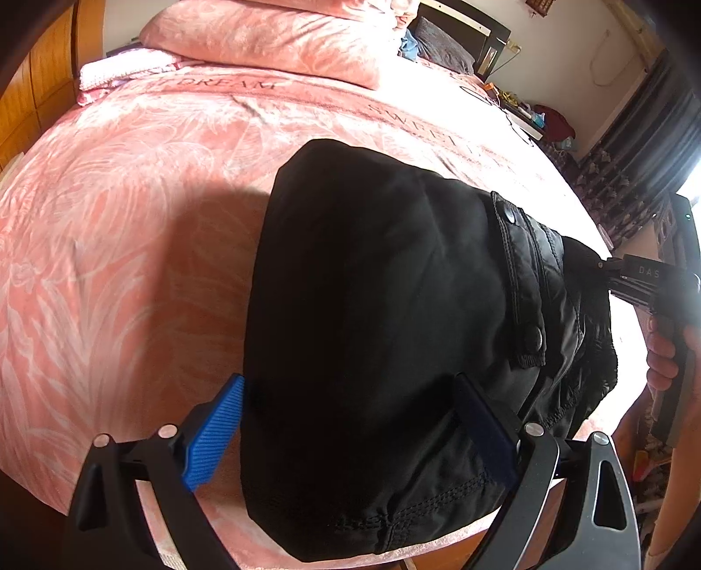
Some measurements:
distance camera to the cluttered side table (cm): 123.7
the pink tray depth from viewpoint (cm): no pink tray in this image
